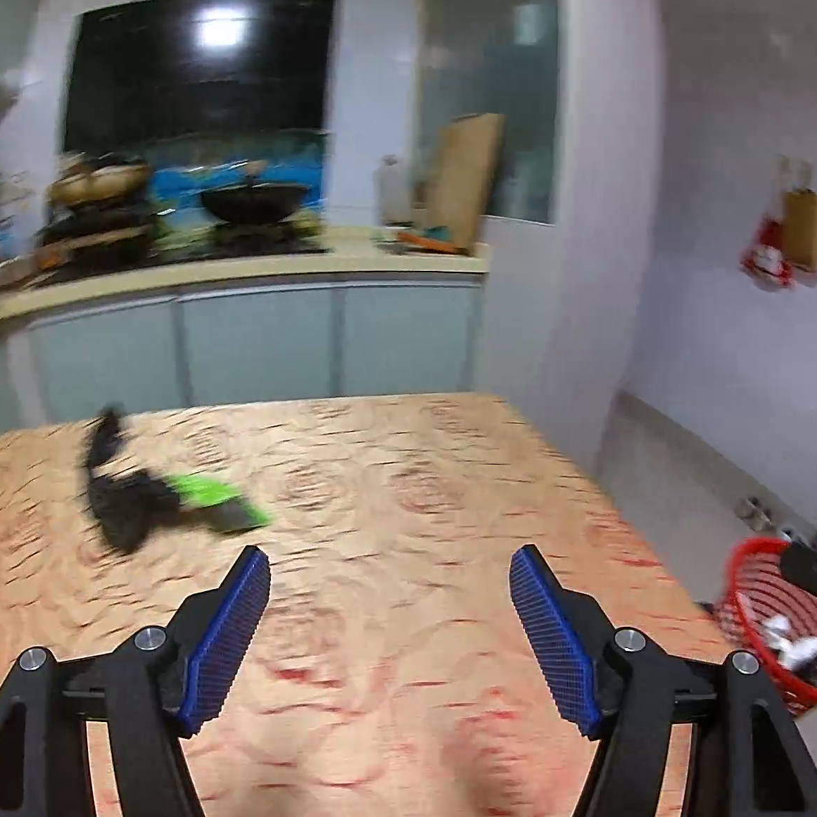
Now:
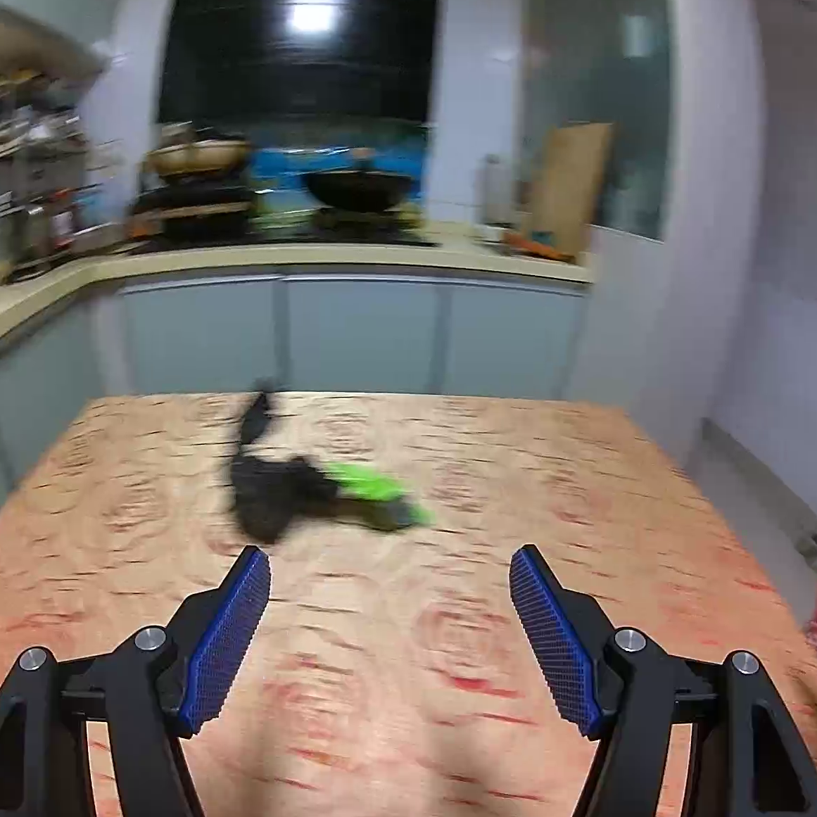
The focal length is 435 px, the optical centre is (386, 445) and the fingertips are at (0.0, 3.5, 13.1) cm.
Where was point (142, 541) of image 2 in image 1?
[29, 559]
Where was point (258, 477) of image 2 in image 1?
[107, 494]
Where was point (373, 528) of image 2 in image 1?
[219, 533]
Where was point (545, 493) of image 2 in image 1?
[397, 486]
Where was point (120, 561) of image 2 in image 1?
[13, 577]
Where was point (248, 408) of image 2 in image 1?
[96, 432]
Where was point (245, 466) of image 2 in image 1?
[97, 485]
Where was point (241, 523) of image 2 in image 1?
[105, 537]
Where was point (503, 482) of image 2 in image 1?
[353, 479]
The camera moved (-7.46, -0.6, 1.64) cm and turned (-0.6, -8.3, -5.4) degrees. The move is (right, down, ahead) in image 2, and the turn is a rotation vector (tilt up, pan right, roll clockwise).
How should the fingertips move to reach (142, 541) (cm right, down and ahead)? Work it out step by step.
In image 1: (29, 559)
Lens distortion: too large to triangulate
Depth by eye ≈ 26.3 cm
Right of the camera ≈ -17.0 cm
Down from the camera ≈ 6.7 cm
Offset = (right, down, depth) - fingertips = (-17.0, 6.7, 26.3) - (0.0, 3.5, 13.1) = (-17.0, 3.2, 13.2) cm
Between the fingers? no
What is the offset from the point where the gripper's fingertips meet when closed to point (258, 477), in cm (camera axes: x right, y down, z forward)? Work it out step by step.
In image 1: (107, 494)
Lens distortion: too large to triangulate
Depth by eye ≈ 25.5 cm
Right of the camera ≈ -7.7 cm
Down from the camera ≈ 1.9 cm
Offset = (right, down, depth) - fingertips = (-7.7, 1.9, 25.5) - (0.0, 3.5, 13.1) = (-7.7, -1.6, 12.4) cm
Between the fingers? no
